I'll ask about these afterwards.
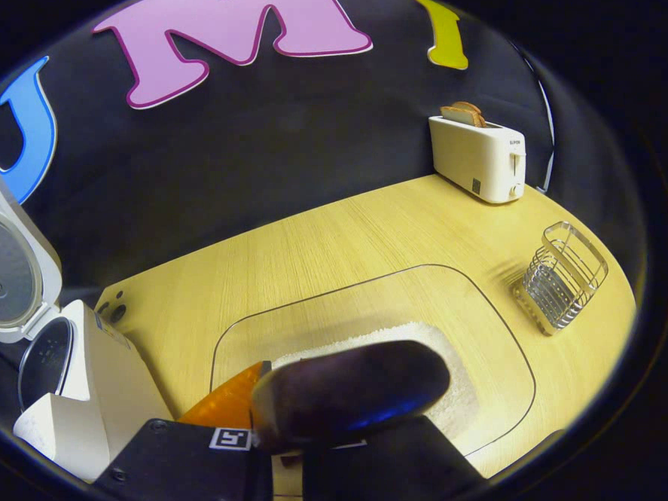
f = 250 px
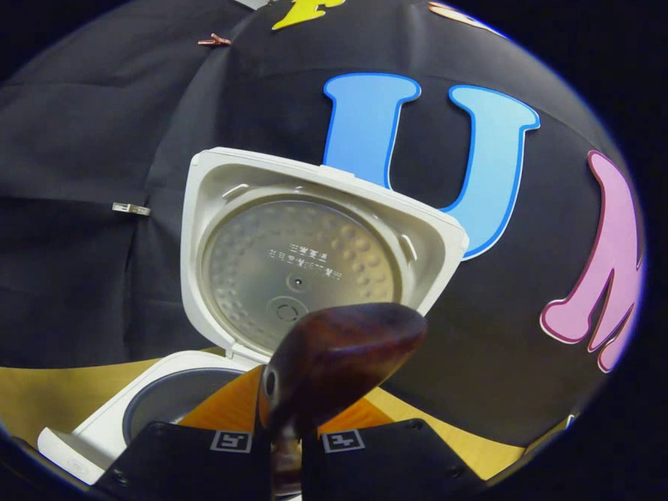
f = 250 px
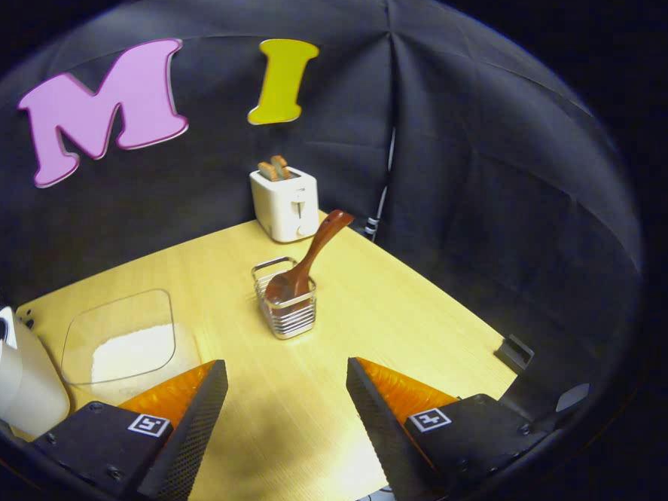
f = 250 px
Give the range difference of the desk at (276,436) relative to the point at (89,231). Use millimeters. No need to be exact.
-148 mm
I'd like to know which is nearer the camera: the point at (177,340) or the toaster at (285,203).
The point at (177,340)
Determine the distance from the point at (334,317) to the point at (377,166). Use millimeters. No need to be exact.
558 mm
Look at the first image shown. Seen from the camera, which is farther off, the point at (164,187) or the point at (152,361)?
The point at (164,187)
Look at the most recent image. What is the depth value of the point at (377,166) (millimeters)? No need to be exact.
729 mm
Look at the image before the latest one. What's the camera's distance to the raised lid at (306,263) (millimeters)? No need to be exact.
205 mm
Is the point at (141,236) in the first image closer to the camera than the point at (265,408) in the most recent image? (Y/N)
N
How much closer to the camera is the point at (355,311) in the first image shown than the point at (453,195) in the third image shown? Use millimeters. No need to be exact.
327 mm
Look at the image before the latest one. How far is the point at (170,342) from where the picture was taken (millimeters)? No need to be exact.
555 mm
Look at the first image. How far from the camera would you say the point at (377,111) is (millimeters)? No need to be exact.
383 mm
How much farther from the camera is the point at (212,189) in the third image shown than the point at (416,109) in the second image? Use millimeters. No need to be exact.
299 mm
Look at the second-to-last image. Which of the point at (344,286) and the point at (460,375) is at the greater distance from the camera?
The point at (460,375)
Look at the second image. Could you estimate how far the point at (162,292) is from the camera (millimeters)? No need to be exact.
524 mm
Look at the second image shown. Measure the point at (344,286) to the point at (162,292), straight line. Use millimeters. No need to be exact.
567 mm
